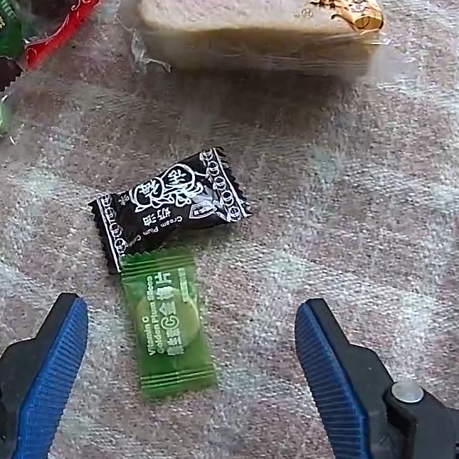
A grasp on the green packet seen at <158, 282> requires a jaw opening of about 0.022 m.
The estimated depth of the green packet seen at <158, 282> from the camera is 0.139 m.
